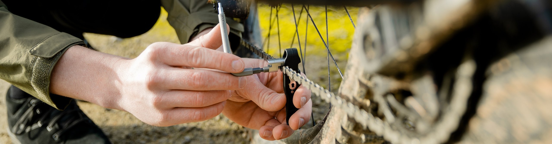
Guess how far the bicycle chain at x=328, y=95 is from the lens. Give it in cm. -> Maybe 35.0 cm.
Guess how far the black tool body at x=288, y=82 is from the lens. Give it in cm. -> Maybe 45.2 cm.
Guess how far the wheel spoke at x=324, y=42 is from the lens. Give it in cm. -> Maybe 48.7 cm.
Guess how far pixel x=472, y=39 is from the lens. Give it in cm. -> Maybe 21.4 cm.
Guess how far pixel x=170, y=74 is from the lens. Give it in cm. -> Maybe 36.0 cm.
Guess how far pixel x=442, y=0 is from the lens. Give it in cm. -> Maybe 18.6 cm.
